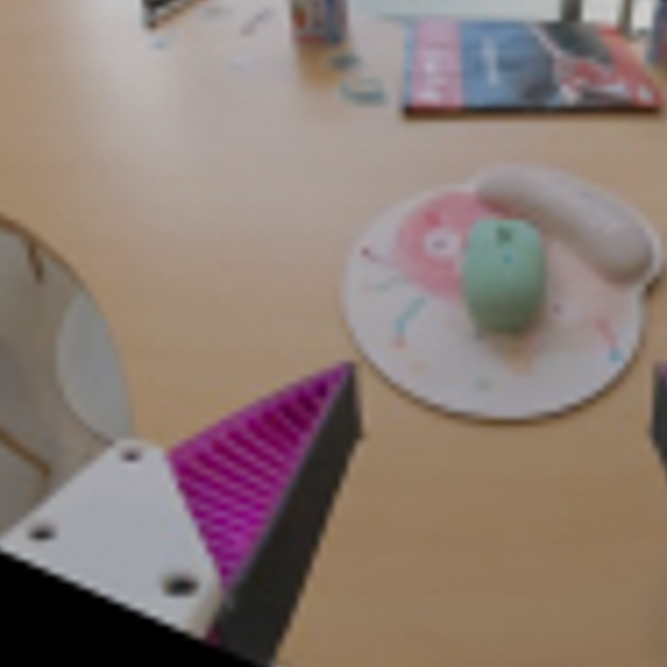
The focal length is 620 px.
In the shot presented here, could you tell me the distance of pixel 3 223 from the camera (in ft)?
1.944

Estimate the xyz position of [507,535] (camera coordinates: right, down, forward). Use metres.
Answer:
(0.093, 0.124, 0.347)

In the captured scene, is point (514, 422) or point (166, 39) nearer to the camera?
point (514, 422)

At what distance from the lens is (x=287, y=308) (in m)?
0.472

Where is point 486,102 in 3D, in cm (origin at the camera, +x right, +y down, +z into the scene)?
(15.2, -23.2, 58.3)

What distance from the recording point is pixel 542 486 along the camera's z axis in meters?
0.361

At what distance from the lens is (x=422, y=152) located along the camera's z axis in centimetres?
55.9

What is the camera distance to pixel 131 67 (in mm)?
734

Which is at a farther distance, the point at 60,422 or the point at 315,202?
the point at 60,422

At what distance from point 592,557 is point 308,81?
560mm

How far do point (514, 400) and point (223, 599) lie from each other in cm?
33.5

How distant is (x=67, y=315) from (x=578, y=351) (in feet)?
4.674

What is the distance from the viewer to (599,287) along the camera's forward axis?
0.432 meters

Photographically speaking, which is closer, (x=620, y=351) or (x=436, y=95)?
(x=620, y=351)

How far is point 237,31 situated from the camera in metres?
0.761

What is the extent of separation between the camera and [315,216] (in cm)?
52.6

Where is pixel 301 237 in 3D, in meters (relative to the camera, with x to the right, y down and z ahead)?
(-0.027, -0.078, 0.515)

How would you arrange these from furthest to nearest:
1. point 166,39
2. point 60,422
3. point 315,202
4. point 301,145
point 60,422, point 166,39, point 301,145, point 315,202

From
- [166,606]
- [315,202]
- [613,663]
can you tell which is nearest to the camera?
[166,606]

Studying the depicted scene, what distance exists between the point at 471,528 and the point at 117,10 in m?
0.907

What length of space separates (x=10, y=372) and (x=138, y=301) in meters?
1.198

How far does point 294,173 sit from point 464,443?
30.3 cm

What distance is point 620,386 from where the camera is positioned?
0.388 metres
